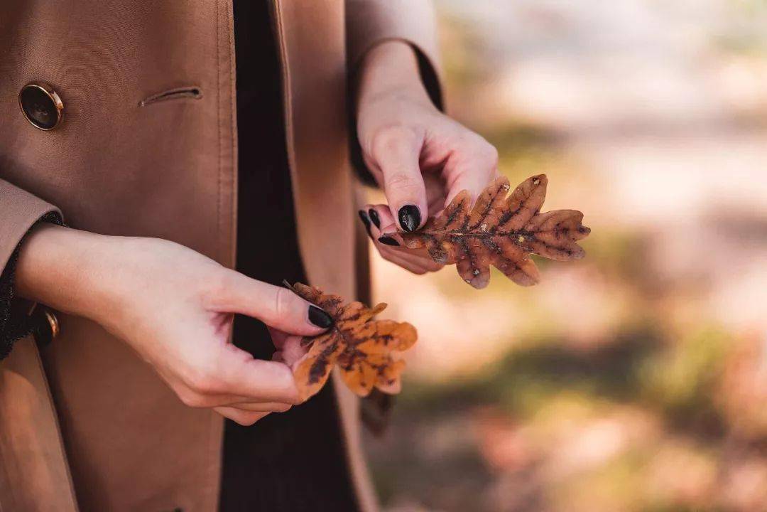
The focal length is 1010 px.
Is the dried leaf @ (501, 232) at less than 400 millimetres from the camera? No
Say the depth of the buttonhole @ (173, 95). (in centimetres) Roughly 59.4 centimetres
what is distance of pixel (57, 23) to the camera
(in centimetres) Roughly 55.3 centimetres
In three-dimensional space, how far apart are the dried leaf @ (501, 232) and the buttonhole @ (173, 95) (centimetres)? Roughly 20.8 centimetres
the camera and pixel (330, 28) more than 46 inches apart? No
